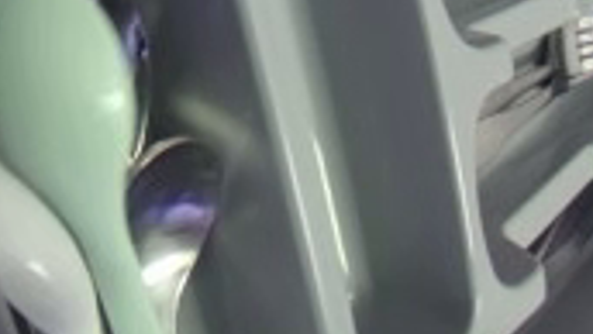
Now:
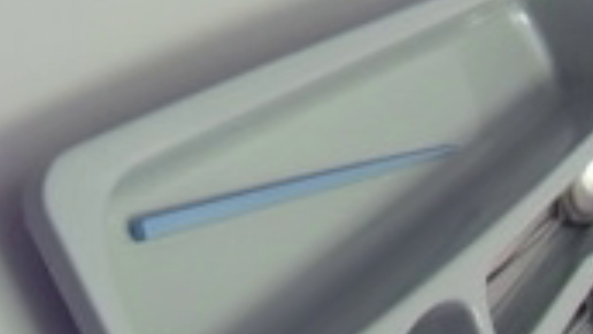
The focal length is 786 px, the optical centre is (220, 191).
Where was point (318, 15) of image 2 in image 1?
out of view
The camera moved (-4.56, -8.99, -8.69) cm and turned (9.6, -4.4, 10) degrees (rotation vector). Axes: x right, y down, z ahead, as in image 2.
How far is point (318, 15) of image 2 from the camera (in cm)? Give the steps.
In image 1: out of view, so can't triangulate
Estimated depth ≈ 31.3 cm
